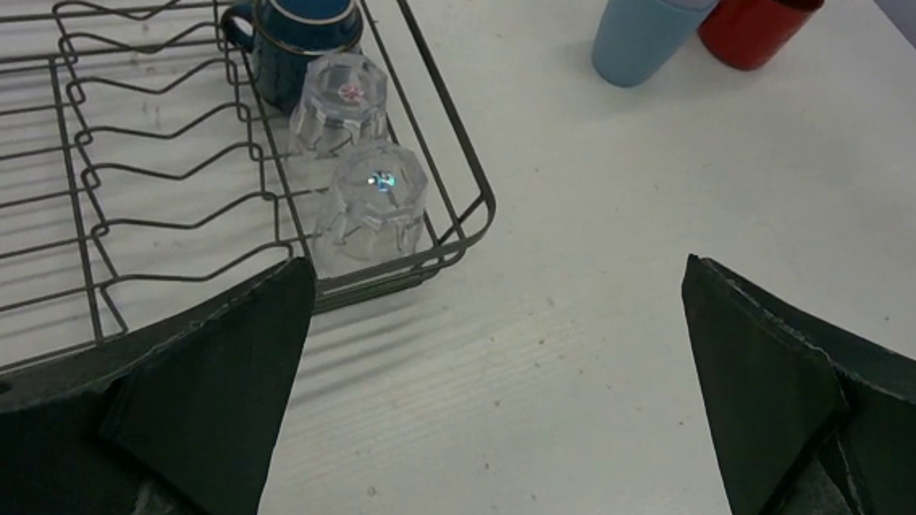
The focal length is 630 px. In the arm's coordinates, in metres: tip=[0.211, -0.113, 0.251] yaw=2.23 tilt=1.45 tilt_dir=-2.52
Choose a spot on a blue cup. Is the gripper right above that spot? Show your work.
Blue cup: pixel (307, 20)
Going straight down, the gripper lands at: (378, 481)
Offset right in the picture ≈ -0.079 m
Offset up in the picture ≈ 0.218 m
Picture right, in the arm's axes = (cos(yaw), sin(yaw)) = (cos(2.23), sin(2.23)) = (-0.612, 0.790)
Picture up, in the arm's axes = (-sin(yaw), cos(yaw)) = (-0.790, -0.612)
Move = offset right × picture right + offset up × picture up = -0.079 × (-0.612, 0.790) + 0.218 × (-0.790, -0.612) = (-0.124, -0.196) m
Goal = tip + move = (0.211, -0.113) + (-0.124, -0.196) = (0.087, -0.309) m
Length of the move = √((-0.124)² + (-0.196)²) = 0.232 m
Lined up (within 0.02 m)? 0.232 ≥ 0.02, so no
